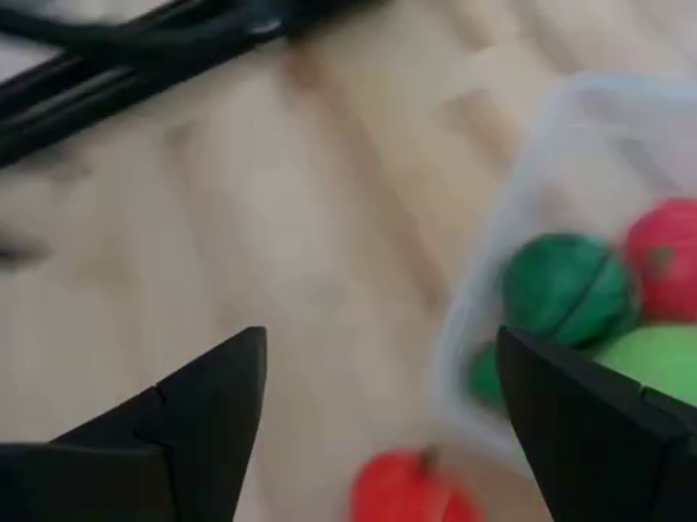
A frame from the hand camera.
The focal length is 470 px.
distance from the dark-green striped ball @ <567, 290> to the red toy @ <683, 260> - 6.2 centimeters
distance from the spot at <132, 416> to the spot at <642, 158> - 31.8 centimeters
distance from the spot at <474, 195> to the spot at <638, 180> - 9.7 centimeters
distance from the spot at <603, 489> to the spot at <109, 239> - 35.2 centimeters
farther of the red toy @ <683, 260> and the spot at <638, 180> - The spot at <638, 180>
